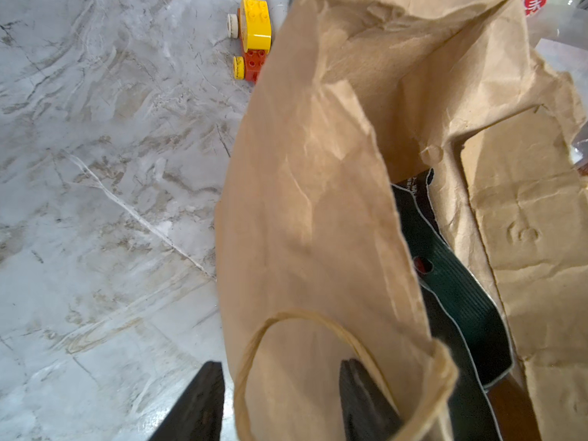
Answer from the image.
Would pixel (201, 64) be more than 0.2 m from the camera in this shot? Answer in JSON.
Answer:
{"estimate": true}
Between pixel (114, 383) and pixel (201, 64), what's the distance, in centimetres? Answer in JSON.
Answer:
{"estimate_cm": 39.1}
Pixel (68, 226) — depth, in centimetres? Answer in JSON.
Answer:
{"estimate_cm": 28.3}
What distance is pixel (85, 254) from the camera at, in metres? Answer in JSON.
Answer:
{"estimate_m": 0.283}
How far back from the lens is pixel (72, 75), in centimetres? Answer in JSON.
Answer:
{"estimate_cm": 31.2}
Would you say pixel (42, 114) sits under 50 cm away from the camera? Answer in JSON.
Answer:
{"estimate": true}
